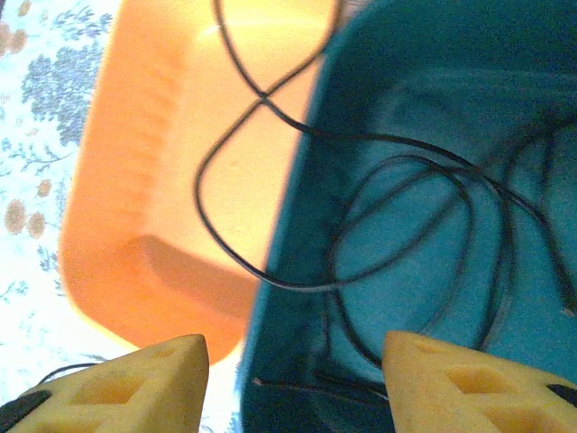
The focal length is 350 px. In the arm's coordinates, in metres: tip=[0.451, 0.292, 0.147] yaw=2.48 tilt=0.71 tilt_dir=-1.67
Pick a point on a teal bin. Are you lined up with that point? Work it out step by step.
Teal bin: pixel (379, 117)
Where the gripper would land if lowered vertically: (380, 305)
Offset right in the picture ≈ 0.006 m
Offset up in the picture ≈ 0.108 m
Picture right, in the arm's axes = (cos(yaw), sin(yaw)) = (cos(2.48), sin(2.48)) = (-0.789, 0.614)
Picture up, in the arm's axes = (-sin(yaw), cos(yaw)) = (-0.614, -0.789)
Move = offset right × picture right + offset up × picture up = 0.006 × (-0.789, 0.614) + 0.108 × (-0.614, -0.789) = (-0.071, -0.082) m
Target = tip + move = (0.451, 0.292) + (-0.071, -0.082) = (0.380, 0.210) m
Length of the move = √((-0.071)² + (-0.082)²) = 0.108 m
Lined up (within 0.02 m)? 0.108 ≥ 0.02, so no
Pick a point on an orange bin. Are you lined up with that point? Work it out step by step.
Orange bin: pixel (162, 180)
Where the gripper would land if lowered vertically: (380, 305)
Offset right in the picture ≈ -0.168 m
Offset up in the picture ≈ 0.092 m
Picture right, in the arm's axes = (cos(yaw), sin(yaw)) = (cos(2.48), sin(2.48)) = (-0.789, 0.614)
Picture up, in the arm's axes = (-sin(yaw), cos(yaw)) = (-0.614, -0.789)
Move = offset right × picture right + offset up × picture up = -0.168 × (-0.789, 0.614) + 0.092 × (-0.614, -0.789) = (0.076, -0.176) m
Target = tip + move = (0.451, 0.292) + (0.076, -0.176) = (0.527, 0.116) m
Length of the move = √(0.076² + (-0.176)²) = 0.192 m
Lined up (within 0.02 m)? 0.192 ≥ 0.02, so no
